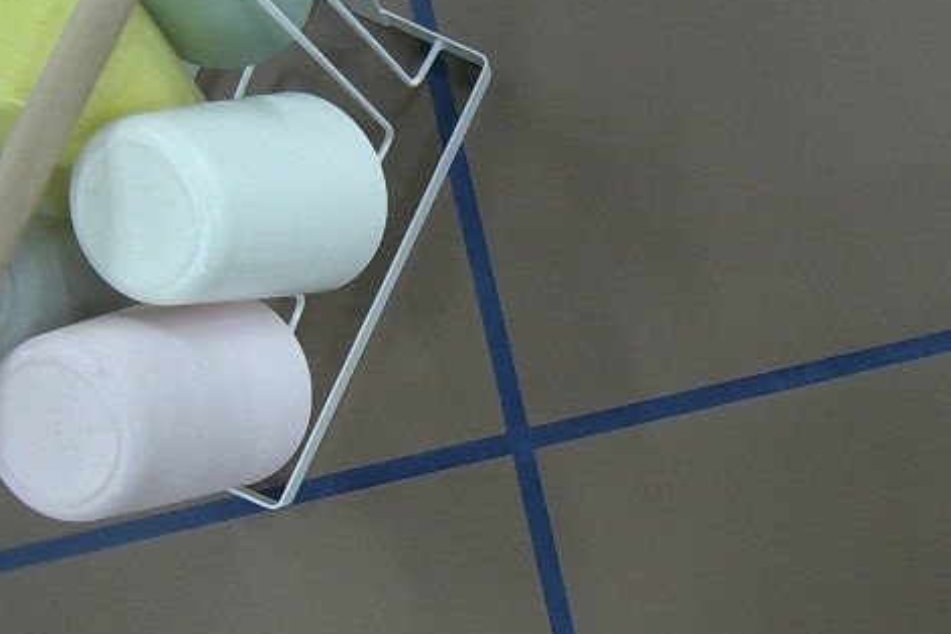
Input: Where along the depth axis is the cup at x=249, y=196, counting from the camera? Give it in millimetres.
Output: 289mm
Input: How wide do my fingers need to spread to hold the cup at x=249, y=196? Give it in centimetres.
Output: 6.2cm
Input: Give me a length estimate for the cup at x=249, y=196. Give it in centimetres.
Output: 10.2cm
